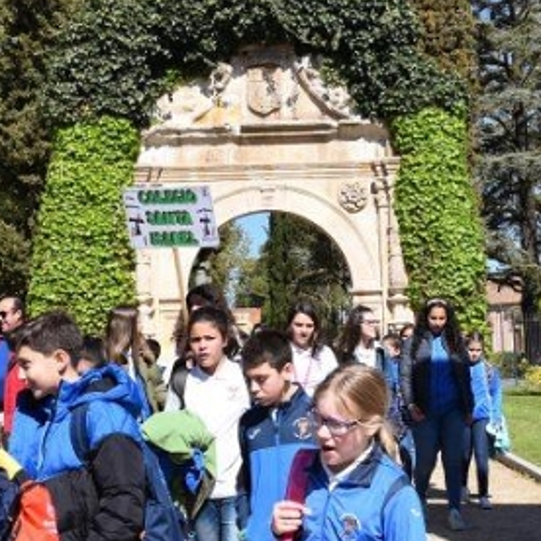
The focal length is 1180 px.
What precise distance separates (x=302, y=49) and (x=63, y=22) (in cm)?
485

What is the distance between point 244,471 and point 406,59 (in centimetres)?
1634

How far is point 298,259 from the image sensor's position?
4240 centimetres

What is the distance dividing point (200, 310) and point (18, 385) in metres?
3.06

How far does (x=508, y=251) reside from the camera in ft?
120

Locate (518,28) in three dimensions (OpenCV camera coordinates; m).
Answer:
(7.78, -7.60, 36.67)

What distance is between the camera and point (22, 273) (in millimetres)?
24689

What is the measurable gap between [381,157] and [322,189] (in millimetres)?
1181

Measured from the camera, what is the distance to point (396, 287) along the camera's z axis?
68.2 feet

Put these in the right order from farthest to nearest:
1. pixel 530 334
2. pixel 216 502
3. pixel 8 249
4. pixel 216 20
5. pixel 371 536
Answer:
pixel 530 334 > pixel 8 249 > pixel 216 20 > pixel 216 502 > pixel 371 536

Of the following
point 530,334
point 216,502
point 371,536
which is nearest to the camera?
point 371,536

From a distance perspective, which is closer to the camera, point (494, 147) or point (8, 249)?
point (8, 249)

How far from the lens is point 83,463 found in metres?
4.17

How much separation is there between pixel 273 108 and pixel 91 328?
4.95 meters

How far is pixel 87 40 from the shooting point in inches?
823

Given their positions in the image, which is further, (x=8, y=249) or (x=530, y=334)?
(x=530, y=334)

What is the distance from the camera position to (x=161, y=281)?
20735 millimetres

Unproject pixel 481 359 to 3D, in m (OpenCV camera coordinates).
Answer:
(2.01, 0.85, 11.25)

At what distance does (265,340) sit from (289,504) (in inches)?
58.4

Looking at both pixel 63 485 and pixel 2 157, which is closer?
pixel 63 485

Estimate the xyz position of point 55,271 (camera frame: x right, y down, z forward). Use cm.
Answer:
(-364, 1, 2028)

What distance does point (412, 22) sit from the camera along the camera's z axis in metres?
20.8

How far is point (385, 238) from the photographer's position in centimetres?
2071
